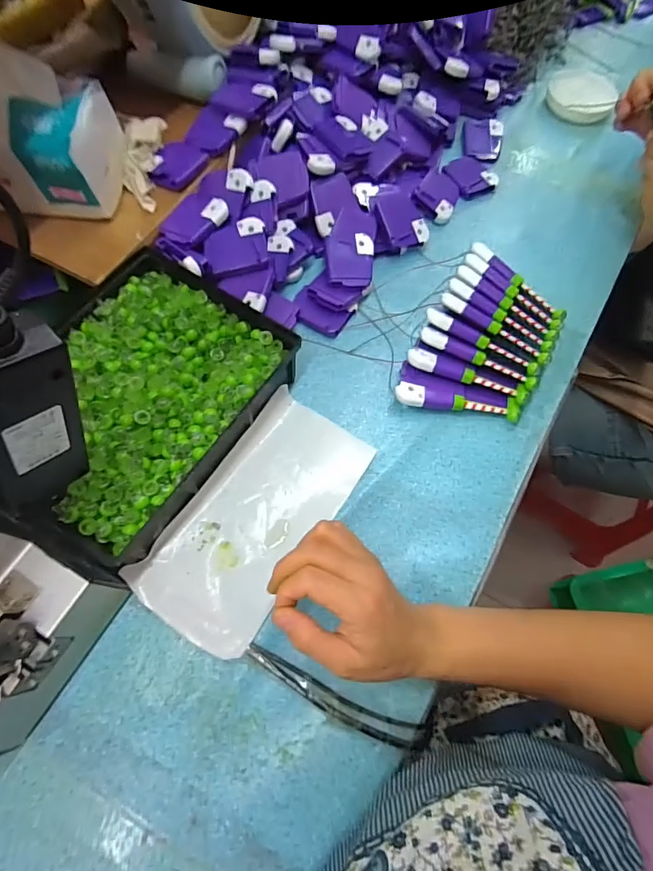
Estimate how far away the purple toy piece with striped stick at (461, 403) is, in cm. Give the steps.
Edge pixels: (393, 392), (518, 413)
Actual span ≈ 12.2 cm
Span in the image = √((518 − 393)² + (413 − 392)²) = 127 px
Focal length ≈ 440 px
Depth = focal length × actual span / span in the image = 440 × 12.2 / 127 = 42.3 cm
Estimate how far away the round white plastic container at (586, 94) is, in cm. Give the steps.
Edge pixels: (544, 97), (618, 97)
Actual span ≈ 10.5 cm
Span in the image = 618 − 544 = 74 px
Depth = focal length × actual span / span in the image = 440 × 10.5 / 74 = 62.4 cm
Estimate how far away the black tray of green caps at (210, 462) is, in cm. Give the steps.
Edge pixels: (235, 298), (30, 538)
Actual span ≈ 28.1 cm
Span in the image = √((235 − 30)² + (538 − 298)²) = 316 px
Depth = focal length × actual span / span in the image = 440 × 28.1 / 316 = 39.1 cm
